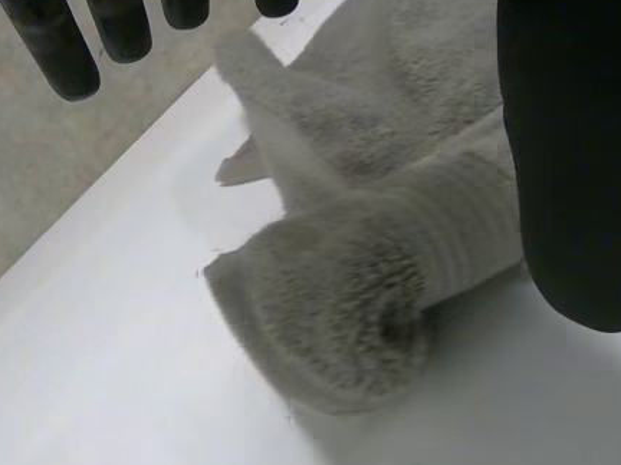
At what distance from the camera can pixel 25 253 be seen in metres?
0.67

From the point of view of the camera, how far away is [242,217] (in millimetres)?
363

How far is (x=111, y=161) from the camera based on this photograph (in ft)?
2.20

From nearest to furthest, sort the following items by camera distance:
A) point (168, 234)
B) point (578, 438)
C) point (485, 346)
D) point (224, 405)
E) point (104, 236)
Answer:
point (578, 438) < point (485, 346) < point (224, 405) < point (168, 234) < point (104, 236)

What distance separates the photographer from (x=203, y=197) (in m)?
0.43

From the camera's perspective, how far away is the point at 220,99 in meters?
0.56

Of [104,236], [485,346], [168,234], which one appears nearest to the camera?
[485,346]

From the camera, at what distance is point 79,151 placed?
2.150 ft

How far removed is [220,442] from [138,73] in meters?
0.53

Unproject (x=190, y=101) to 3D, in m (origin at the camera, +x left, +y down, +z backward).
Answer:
(0.137, -0.150, -0.633)

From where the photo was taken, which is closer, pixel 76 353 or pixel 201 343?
pixel 201 343

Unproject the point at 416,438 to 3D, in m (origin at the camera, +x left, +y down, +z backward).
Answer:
(-0.033, 0.064, -0.178)

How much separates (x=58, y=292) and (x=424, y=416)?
15.98 inches

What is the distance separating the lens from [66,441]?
1.038ft

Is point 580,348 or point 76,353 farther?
point 76,353

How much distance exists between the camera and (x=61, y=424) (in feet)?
1.09

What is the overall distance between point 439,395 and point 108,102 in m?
0.58

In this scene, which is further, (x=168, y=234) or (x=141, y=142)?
(x=141, y=142)

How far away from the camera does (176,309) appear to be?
13.19 inches

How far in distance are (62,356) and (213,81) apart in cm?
35.6

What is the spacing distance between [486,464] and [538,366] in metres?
0.03

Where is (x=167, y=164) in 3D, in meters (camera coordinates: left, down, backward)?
(0.137, -0.066, -0.535)

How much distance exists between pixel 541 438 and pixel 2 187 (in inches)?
25.33
